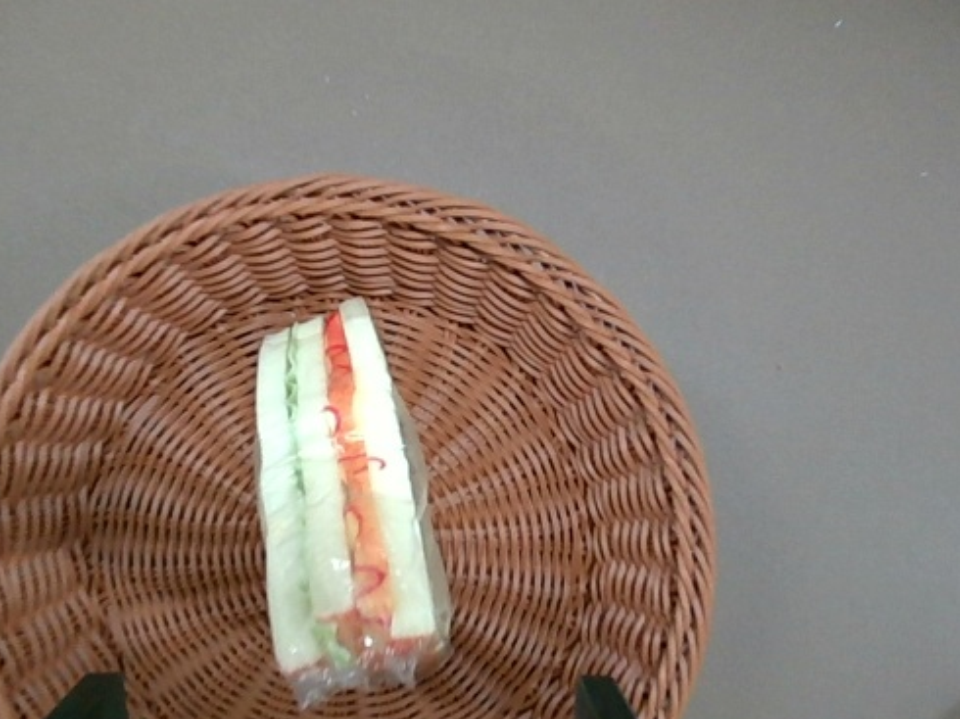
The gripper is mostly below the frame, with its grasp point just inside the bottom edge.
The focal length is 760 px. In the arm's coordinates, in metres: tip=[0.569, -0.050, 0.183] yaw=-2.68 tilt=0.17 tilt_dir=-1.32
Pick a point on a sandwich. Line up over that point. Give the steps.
Sandwich: at (345, 516)
Where the gripper would land: (363, 624)
Error right in the image ≈ -0.005 m
Error up in the image ≈ 0.030 m
Image right, in the arm's axes = (cos(yaw), sin(yaw)) = (cos(-2.68), sin(-2.68)) = (-0.895, -0.445)
Image up, in the arm's axes = (-sin(yaw), cos(yaw)) = (0.445, -0.895)
Move = error right × image right + error up × image up = -0.005 × (-0.895, -0.445) + 0.030 × (0.445, -0.895) = (0.018, -0.025) m
New position = tip + move = (0.569, -0.050) + (0.018, -0.025) = (0.587, -0.075) m
Distance to move = √(0.018² + (-0.025)²) = 0.031 m
Lined up before moving (within 0.02 m)? 0.031 ≥ 0.02, so no
